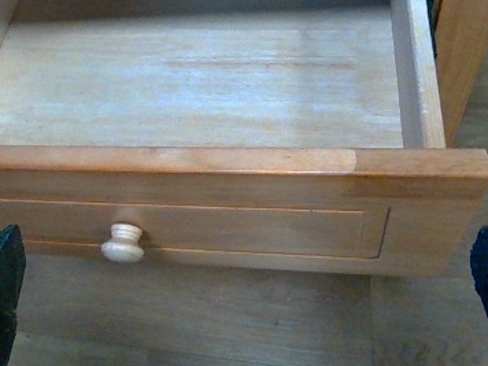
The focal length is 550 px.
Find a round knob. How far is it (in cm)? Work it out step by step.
Location: (121, 243)
Edge pixels: (122, 224), (122, 263)
Apparent size = 263 - 224 = 39 px
Physical size ≈ 2.2 cm
Depth = focal length * physical size / apparent size = 550 * 2.2 / 39 = 31.0 cm
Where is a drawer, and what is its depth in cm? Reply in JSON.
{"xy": [235, 229], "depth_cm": 30.3}
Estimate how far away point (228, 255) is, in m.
0.340
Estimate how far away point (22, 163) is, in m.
0.277
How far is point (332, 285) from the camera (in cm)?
60.8
